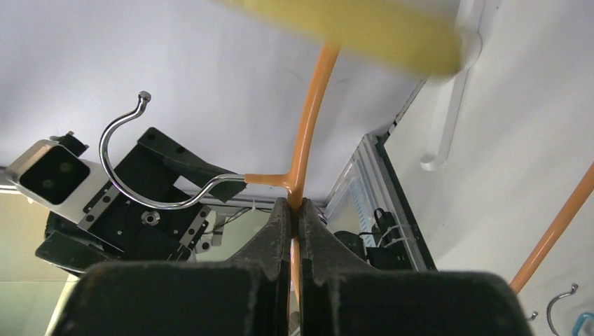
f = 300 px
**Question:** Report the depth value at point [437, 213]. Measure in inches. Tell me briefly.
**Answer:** Point [437, 213] sits 18.8 inches from the camera.

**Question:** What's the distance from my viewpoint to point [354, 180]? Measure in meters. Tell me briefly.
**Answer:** From the lens, point [354, 180] is about 0.750 meters away.

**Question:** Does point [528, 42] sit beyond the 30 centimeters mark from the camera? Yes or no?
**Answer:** Yes

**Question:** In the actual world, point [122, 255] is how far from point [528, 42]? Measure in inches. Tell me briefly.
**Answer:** Between point [122, 255] and point [528, 42], the distance is 19.9 inches.

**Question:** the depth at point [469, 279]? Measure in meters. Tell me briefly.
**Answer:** The estimated depth of point [469, 279] from the camera is 0.033 meters.

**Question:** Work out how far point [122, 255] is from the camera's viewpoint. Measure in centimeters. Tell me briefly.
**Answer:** In this image, the depth of point [122, 255] is roughly 26.7 centimeters.

